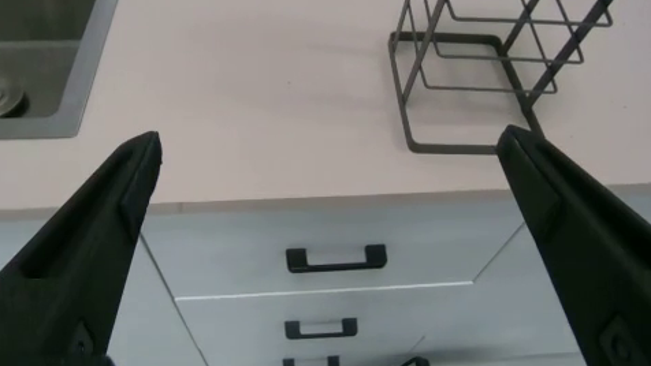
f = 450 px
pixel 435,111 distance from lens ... 427 mm.
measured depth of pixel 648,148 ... 420 mm.
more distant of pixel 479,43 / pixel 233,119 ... Pixel 479,43.
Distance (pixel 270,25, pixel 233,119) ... 139 mm.
